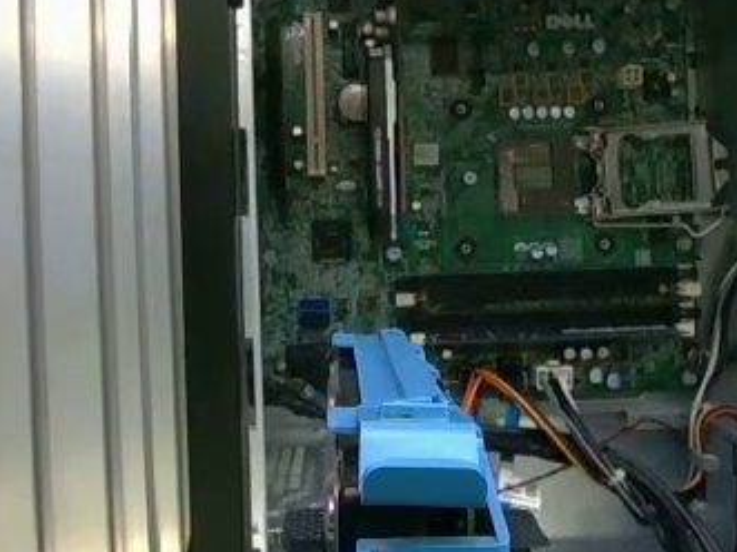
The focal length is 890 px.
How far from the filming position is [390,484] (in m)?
0.127

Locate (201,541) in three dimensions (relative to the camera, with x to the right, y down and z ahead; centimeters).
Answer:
(-5.9, 9.4, 31.7)

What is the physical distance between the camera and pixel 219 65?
312 mm

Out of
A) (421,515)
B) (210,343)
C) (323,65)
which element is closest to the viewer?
(421,515)

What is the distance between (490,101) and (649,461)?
209 millimetres

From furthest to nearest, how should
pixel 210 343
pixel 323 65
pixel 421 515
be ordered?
pixel 323 65 > pixel 210 343 > pixel 421 515

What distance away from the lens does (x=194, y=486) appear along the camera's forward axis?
316 mm

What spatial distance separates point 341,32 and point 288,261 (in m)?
0.125

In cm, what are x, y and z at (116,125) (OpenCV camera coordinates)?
(-14.0, -8.4, 48.3)

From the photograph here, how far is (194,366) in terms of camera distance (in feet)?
1.032

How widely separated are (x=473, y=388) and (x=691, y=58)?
0.217 meters

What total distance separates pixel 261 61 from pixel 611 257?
0.214m

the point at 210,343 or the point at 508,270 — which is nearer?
the point at 210,343

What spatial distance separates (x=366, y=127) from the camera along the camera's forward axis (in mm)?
464

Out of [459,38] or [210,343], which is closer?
[210,343]

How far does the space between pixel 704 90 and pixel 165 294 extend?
31.4cm

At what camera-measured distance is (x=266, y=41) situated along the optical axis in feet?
1.520

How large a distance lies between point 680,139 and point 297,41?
0.692ft

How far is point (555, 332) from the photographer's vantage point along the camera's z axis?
0.468 metres

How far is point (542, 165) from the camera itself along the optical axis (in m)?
0.471

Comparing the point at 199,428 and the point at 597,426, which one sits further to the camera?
the point at 597,426

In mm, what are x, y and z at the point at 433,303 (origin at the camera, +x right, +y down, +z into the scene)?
(34, 14, 467)

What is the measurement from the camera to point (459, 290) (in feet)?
1.537
